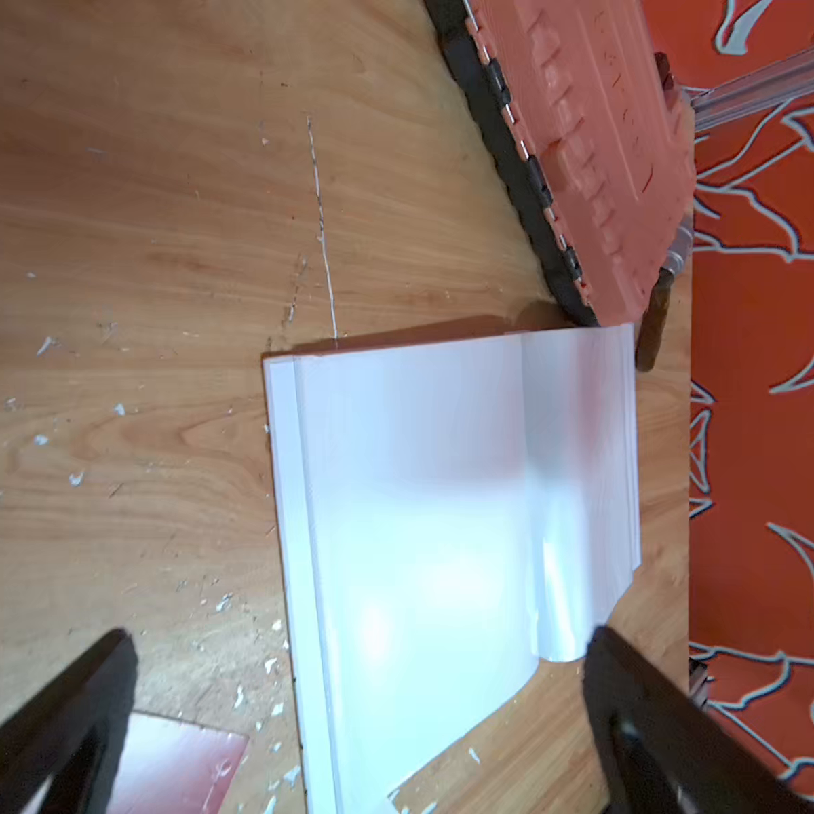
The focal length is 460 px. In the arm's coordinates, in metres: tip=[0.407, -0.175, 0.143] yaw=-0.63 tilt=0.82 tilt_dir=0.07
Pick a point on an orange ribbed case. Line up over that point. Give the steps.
Orange ribbed case: at (609, 140)
Going straight down, the gripper lands at: (174, 529)
Gap right in the picture ≈ 0.258 m
Gap up in the picture ≈ 0.210 m
Picture right, in the arm's axes = (cos(yaw), sin(yaw)) = (cos(-0.63), sin(-0.63)) = (0.808, -0.589)
Picture up, in the arm's axes = (-sin(yaw), cos(yaw)) = (0.589, 0.808)
Move = gap right × picture right + gap up × picture up = 0.258 × (0.808, -0.589) + 0.210 × (0.589, 0.808) = (0.332, 0.018) m
Goal = tip + move = (0.407, -0.175) + (0.332, 0.018) = (0.739, -0.157) m
Length of the move = √(0.332² + 0.018²) = 0.332 m
Lined up to begin with (within 0.02 m)? 0.332 ≥ 0.02, so no
